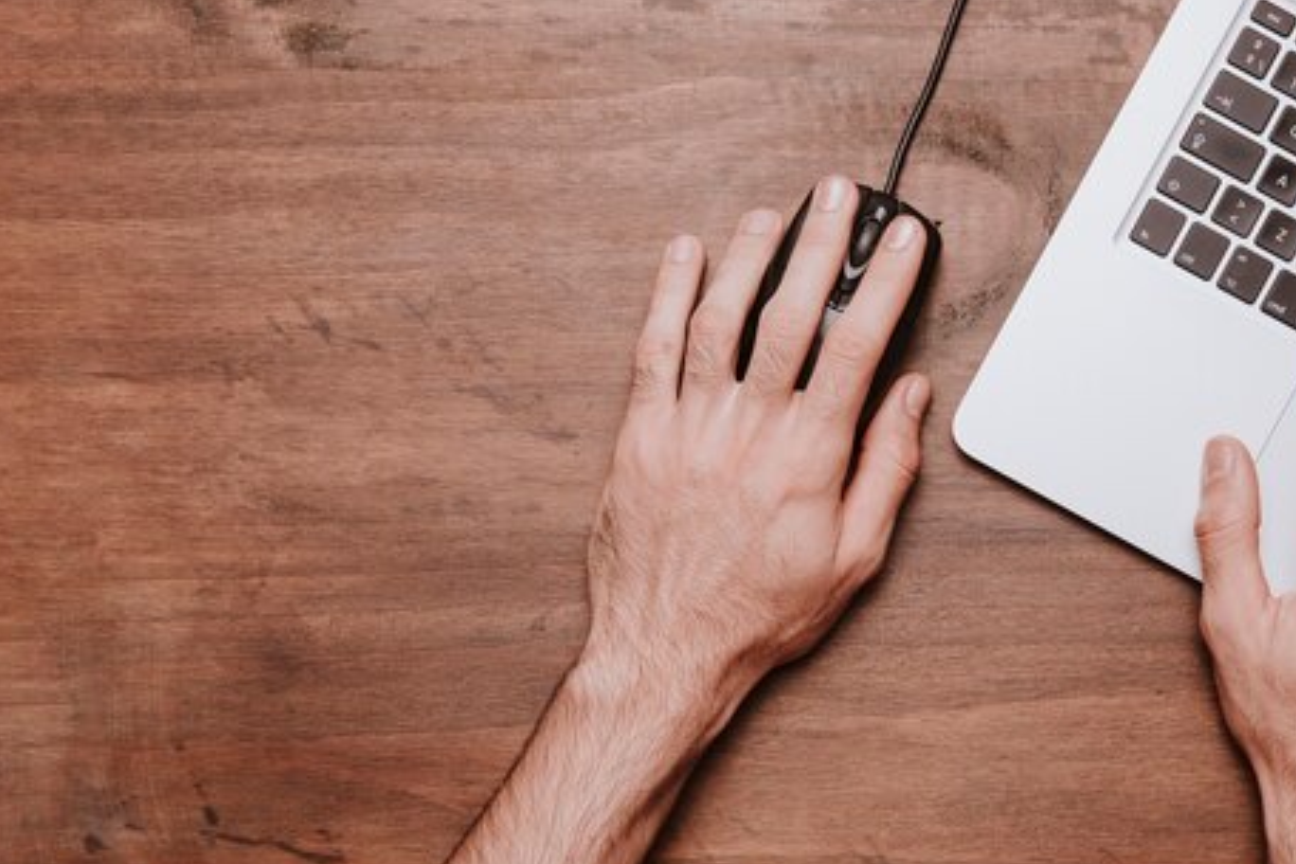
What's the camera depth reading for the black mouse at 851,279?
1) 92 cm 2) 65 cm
1)
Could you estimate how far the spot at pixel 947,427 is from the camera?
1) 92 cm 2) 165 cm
1)
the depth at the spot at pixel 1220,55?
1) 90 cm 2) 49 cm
1)
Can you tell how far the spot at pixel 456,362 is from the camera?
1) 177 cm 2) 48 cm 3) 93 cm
3)
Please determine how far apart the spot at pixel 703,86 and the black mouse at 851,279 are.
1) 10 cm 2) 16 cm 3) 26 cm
1)
